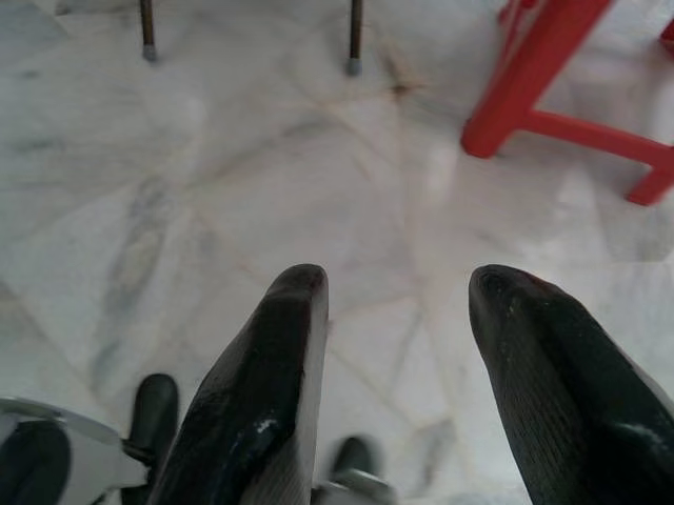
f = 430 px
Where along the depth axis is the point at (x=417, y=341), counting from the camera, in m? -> about 0.669 m
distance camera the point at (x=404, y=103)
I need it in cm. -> about 81.2 cm
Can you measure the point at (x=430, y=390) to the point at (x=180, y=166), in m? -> about 0.595 m
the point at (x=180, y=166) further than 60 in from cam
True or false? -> false
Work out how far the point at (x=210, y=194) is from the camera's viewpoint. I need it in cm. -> about 77.6 cm
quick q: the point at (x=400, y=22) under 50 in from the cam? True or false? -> true
